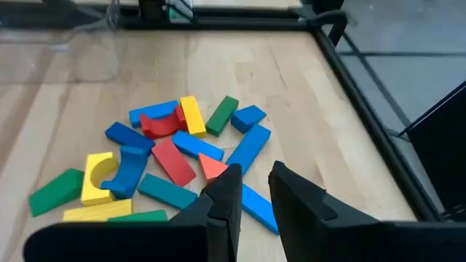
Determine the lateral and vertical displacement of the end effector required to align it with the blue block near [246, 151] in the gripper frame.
0.005 m to the right / 0.088 m down

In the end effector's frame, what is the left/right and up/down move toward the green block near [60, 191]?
0.215 m to the left / 0.106 m down

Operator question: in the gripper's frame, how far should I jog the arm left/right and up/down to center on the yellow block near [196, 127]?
0.067 m to the left / 0.061 m down

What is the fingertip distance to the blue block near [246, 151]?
0.226 m

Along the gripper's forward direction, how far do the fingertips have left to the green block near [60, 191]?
0.135 m

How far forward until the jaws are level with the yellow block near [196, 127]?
0.233 m

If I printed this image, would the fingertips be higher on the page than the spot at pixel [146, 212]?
yes

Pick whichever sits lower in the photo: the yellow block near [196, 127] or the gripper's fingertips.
the gripper's fingertips

